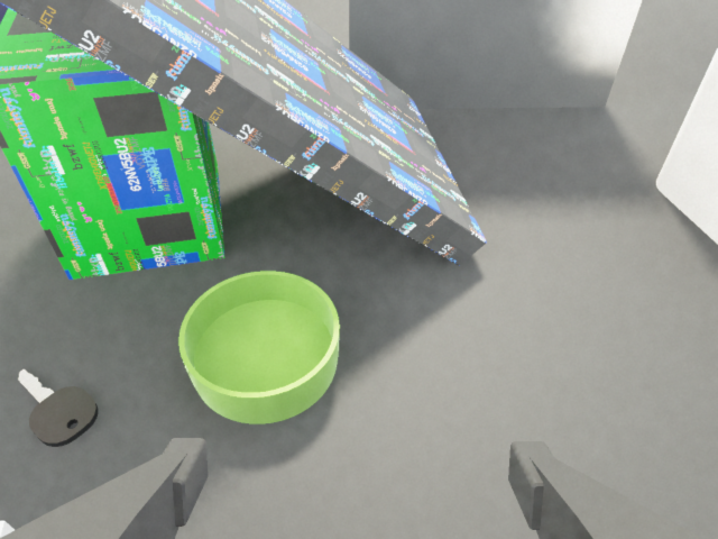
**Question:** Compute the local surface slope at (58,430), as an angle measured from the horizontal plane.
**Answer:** 0°.

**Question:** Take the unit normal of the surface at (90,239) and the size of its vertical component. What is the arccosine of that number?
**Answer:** 90°.

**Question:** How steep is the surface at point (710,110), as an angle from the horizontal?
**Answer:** 90°.

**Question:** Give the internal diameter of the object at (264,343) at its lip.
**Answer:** 5.6 centimetres.

